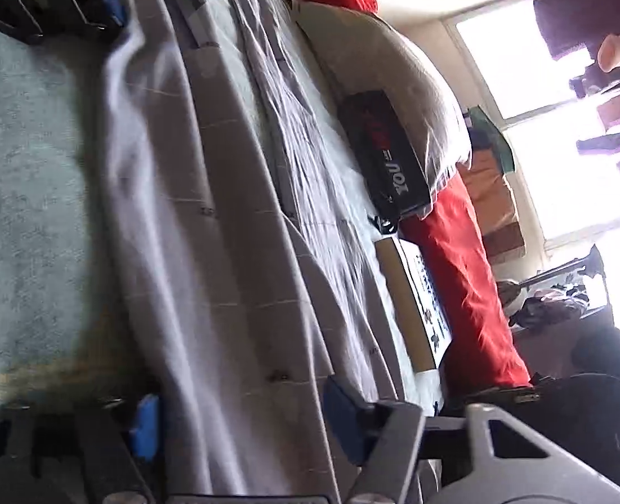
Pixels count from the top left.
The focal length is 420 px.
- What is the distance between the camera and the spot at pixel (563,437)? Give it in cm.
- 52.2cm.
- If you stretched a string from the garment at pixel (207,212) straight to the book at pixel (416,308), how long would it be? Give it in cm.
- 40.0cm.
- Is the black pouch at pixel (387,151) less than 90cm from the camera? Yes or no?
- Yes.
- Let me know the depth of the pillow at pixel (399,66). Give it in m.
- 0.704m.
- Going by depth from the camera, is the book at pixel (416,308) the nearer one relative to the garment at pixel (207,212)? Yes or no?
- No.
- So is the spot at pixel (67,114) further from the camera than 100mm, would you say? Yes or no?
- Yes.
